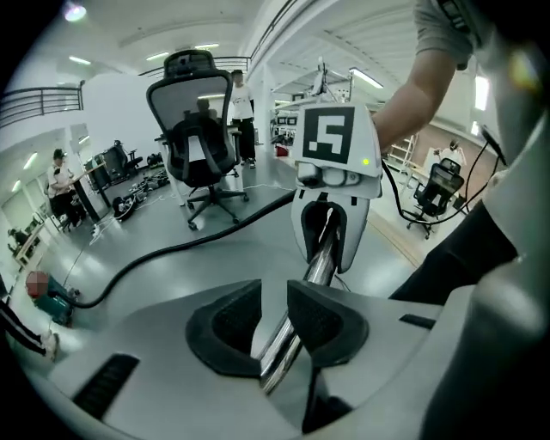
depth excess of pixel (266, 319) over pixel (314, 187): 0.39 m
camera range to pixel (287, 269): 0.78 m
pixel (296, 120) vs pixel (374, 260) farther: Pixel (296, 120)
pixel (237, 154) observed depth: 1.02 m
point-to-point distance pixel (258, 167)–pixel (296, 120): 1.12 m
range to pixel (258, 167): 2.38 m
